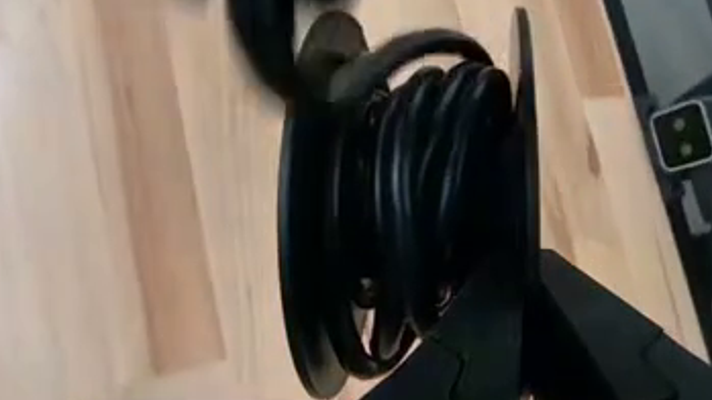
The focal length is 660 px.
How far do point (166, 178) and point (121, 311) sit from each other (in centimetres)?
6.1

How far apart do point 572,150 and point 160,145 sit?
256 millimetres

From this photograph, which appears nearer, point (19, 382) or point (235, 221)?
point (19, 382)

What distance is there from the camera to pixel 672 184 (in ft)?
1.462

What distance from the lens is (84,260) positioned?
30.0cm

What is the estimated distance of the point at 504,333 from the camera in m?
0.073

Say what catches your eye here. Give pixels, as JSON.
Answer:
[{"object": "cords", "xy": [398, 211]}]

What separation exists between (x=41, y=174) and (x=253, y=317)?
0.109m

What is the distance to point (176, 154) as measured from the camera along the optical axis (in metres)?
0.323

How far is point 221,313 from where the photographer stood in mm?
317

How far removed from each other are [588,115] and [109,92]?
0.298 metres

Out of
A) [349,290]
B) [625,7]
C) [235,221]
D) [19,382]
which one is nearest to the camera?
[349,290]

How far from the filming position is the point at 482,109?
0.113 metres

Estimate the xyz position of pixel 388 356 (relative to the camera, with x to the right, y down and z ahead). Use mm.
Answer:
(6, 28, 121)

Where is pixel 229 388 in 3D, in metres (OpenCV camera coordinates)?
(-0.055, 0.084, 0.311)

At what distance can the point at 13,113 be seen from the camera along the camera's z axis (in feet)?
0.985

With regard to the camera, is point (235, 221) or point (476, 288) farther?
point (235, 221)

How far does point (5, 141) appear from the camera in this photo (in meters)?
0.297
